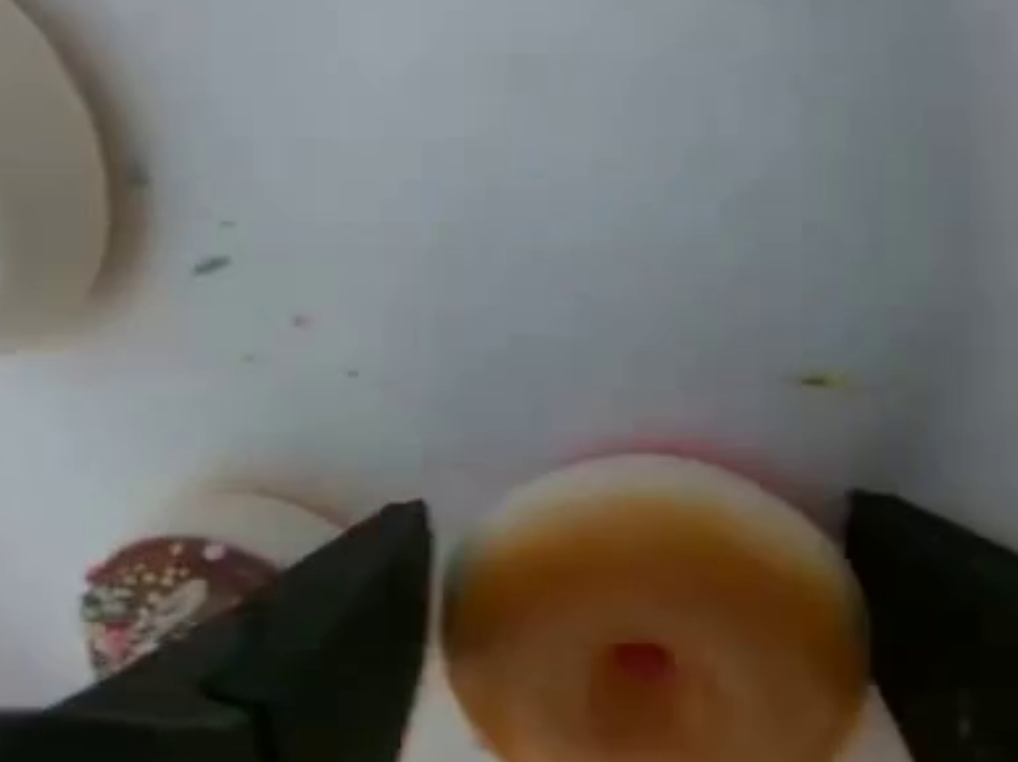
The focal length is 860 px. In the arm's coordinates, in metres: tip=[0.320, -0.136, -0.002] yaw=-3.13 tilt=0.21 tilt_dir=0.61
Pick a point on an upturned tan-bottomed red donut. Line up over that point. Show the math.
Upturned tan-bottomed red donut: pixel (647, 636)
Where the gripper would land: (634, 515)
Gap right in the image ≈ 0.003 m
Gap up in the image ≈ -0.002 m
Image right, in the arm's axes = (cos(yaw), sin(yaw)) = (cos(-3.13), sin(-3.13)) = (-1.000, -0.012)
Image up, in the arm's axes = (-sin(yaw), cos(yaw)) = (0.012, -1.000)
Move = gap right × image right + gap up × image up = 0.003 × (-1.000, -0.012) + (-0.002) × (0.012, -1.000) = (-0.003, 0.002) m
Goal = tip + move = (0.320, -0.136) + (-0.003, 0.002) = (0.317, -0.134) m
Distance to move = √((-0.003)² + 0.002²) = 0.004 m
Lined up already (within 0.02 m)? 0.004 < 0.02, so yes
